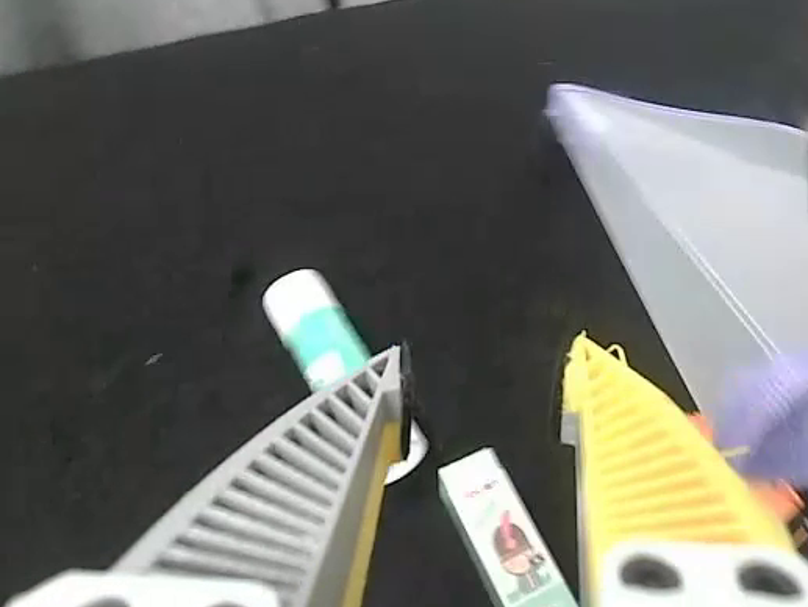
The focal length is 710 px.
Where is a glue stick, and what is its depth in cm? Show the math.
Position in the image: (311, 323)
Endpoints: (285, 345), (342, 310)
Size in pixels = sqrt((342 - 285)**2 + (345 - 310)**2) = 67 px
Physical size ~ 2.2 cm
Distance = focal length * physical size / size in pixels = 710 * 2.2 / 67 = 23.3 cm
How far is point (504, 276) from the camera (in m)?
0.281
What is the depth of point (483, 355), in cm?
25.3
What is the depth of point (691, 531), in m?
0.086
